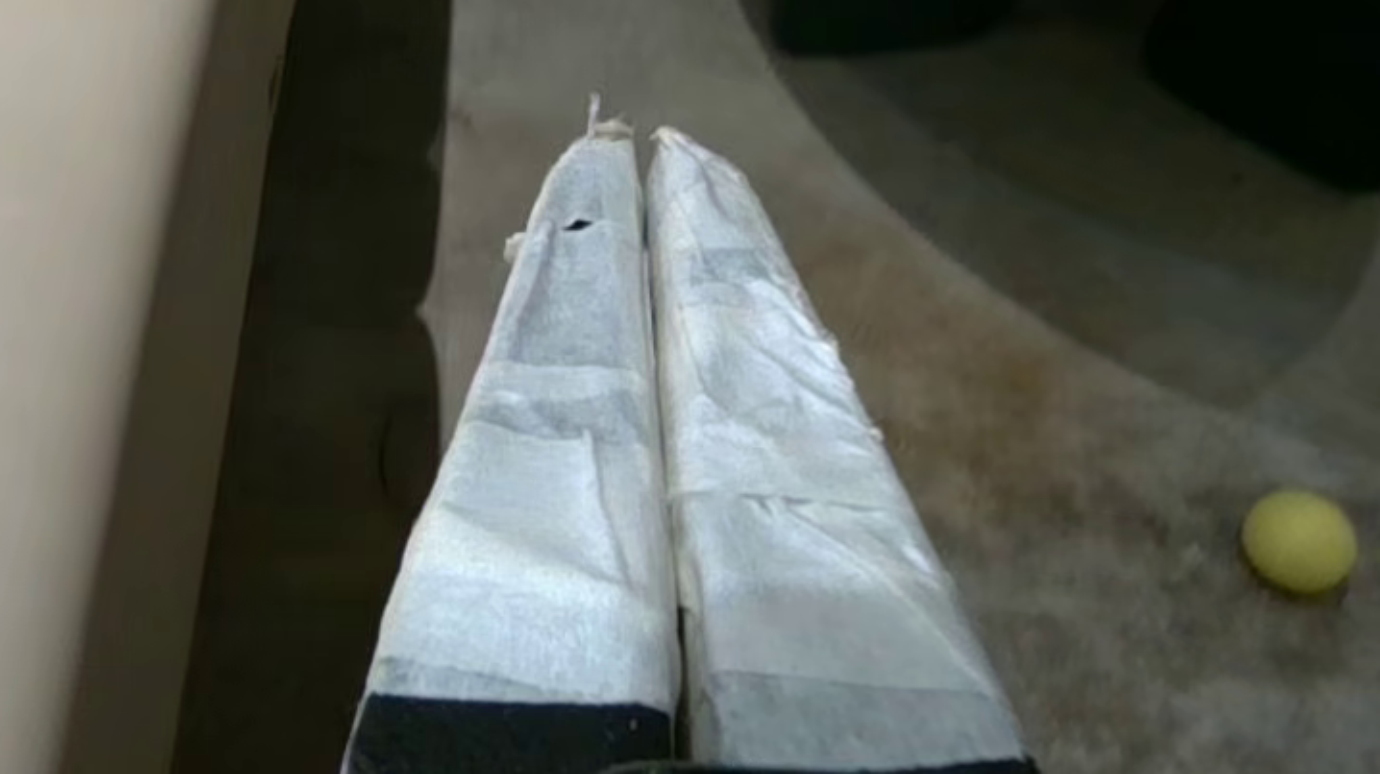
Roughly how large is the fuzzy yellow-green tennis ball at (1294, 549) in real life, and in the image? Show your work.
Physical span ≈ 6.8 cm
Opposite edges: (1277, 586), (1321, 497)
Span in pixels = sqrt((1321 - 1277)^2 + (586 - 497)^2) = 99 px
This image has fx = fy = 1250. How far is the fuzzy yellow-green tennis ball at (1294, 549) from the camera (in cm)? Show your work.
Depth = focal length * physical span / span in pixels = 1250 * 6.8 / 99 = 85.9 cm
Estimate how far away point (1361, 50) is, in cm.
102.5
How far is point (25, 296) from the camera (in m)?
0.39
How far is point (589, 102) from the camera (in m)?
1.09
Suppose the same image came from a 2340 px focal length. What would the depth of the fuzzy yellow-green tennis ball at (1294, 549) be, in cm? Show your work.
Depth = focal length * physical span / span in pixels = 2340 * 6.8 / 99 = 160.7 cm
